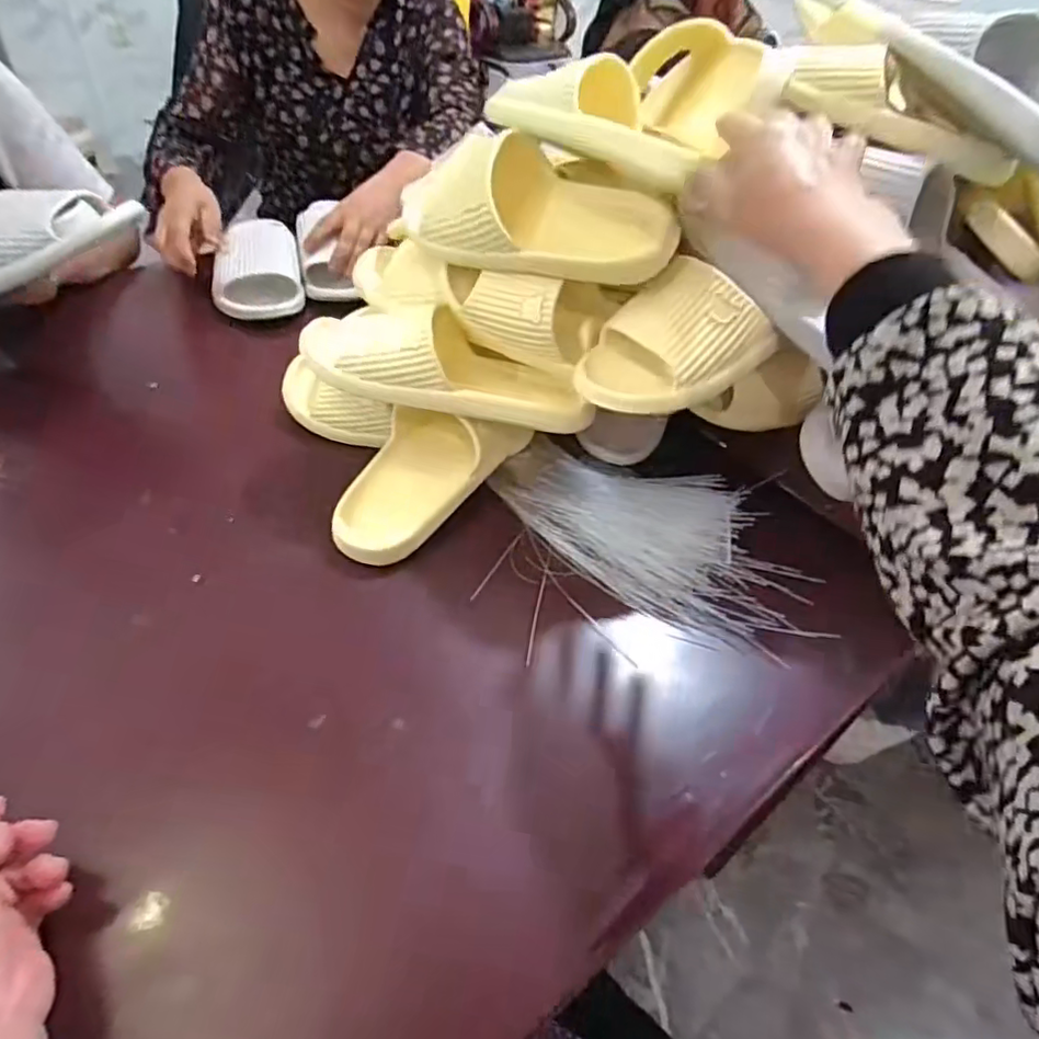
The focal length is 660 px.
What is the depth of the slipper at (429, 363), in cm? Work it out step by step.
Edges: (299, 354), (591, 407)
Actual span across the line of sight ≈ 26.5 cm
Apparent span = √((591 - 299)² + (407 - 354)²) = 297 px
Distance from the camera = focal length · actual span / apparent span = 660 · 26.5 / 297 = 58.9 cm
